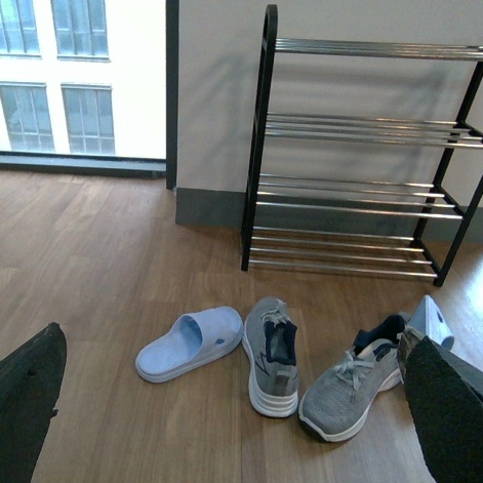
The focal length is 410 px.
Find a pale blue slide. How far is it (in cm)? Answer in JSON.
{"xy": [202, 337], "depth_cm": 72.0}
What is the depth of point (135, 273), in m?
0.981
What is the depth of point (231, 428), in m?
0.648
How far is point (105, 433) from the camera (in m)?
0.629
